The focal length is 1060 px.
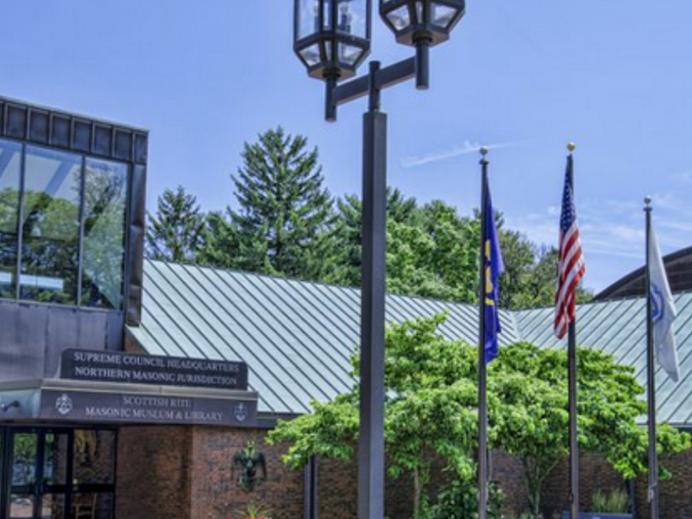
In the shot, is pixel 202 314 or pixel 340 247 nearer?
pixel 202 314

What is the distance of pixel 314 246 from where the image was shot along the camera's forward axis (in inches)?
2313

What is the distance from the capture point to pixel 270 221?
6127cm

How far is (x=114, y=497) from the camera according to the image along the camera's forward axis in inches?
942

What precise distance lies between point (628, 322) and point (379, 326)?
25.6m

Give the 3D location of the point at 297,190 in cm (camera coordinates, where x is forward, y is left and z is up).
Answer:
(6225, 289, 407)

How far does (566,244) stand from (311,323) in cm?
1079

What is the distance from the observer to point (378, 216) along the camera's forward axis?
7.24 m

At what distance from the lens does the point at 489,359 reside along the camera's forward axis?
18008 millimetres

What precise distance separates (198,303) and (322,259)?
32.0 m

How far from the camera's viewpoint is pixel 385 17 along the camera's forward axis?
7.41 metres

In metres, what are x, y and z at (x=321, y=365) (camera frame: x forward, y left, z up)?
(25.80, 0.60, -2.59)

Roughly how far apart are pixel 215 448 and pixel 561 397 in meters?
7.12

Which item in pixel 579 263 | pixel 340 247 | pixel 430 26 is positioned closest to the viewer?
pixel 430 26

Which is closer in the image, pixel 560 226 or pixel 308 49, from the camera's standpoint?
pixel 308 49

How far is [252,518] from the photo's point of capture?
21.8 m

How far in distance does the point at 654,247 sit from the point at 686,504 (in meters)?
7.35

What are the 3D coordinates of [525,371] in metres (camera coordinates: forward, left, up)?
(23.56, -3.98, -2.49)

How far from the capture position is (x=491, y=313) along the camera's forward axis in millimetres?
18083

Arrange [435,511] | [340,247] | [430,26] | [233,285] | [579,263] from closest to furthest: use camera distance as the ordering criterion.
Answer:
[430,26]
[579,263]
[435,511]
[233,285]
[340,247]

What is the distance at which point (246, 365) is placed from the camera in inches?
849

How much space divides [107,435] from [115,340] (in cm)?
221

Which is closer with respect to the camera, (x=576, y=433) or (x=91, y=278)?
(x=576, y=433)
